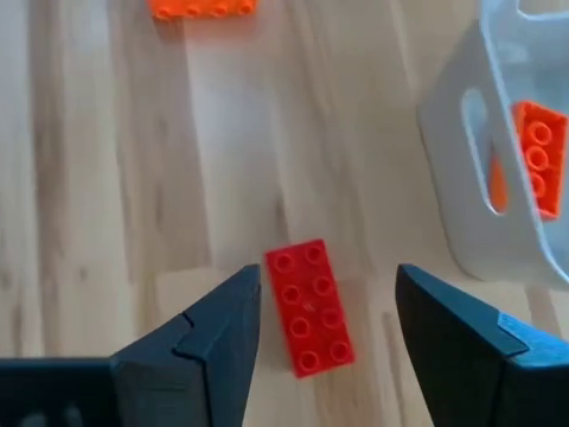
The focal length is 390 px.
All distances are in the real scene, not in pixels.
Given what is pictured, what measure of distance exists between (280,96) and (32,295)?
169 millimetres

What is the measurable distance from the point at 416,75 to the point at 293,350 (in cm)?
18.1

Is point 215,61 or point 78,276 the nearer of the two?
point 78,276

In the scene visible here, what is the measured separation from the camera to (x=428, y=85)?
23.9cm

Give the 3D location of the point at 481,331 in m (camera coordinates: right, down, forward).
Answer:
(0.035, 0.021, 0.066)

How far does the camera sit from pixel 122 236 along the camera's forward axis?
0.20 metres

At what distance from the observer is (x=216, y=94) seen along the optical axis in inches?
8.80

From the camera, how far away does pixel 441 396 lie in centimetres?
7.9

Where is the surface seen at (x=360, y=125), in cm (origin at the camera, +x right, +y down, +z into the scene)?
(4.6, -5.3, 22.9)

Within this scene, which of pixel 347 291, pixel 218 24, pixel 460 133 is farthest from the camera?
pixel 218 24

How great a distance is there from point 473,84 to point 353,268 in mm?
110

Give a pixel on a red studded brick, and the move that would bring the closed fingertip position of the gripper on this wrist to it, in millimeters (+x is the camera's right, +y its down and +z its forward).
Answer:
(311, 306), offset (0, 28, 82)

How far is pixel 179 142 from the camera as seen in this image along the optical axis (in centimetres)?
21.6

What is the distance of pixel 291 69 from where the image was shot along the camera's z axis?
0.23 metres

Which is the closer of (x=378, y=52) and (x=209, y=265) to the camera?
(x=209, y=265)

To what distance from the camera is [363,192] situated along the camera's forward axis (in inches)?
8.74

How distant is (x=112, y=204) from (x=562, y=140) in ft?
0.83

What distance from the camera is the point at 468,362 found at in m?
0.07
